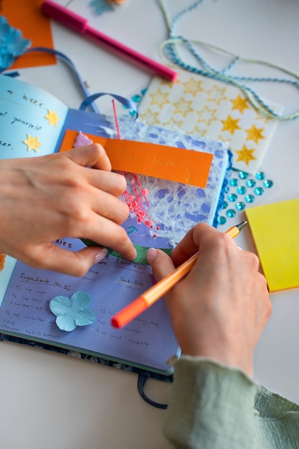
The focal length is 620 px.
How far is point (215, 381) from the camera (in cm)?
50.5
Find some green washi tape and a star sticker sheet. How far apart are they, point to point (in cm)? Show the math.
Green washi tape: at (137, 247), depth ≈ 63.8 cm
Star sticker sheet: at (209, 115), depth ≈ 72.2 cm
Difference across the image ≈ 17.2 cm
Depth difference = 72.2 - 63.8 = 8.4 cm
Total distance = √(difference across the image² + depth difference²) = √(17.2² + 8.4²) = 19.1 cm
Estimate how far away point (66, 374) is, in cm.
60.8
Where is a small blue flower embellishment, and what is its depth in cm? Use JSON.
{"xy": [72, 310], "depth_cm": 61.9}
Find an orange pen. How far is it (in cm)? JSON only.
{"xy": [163, 286], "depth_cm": 54.6}
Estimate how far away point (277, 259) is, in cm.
64.5
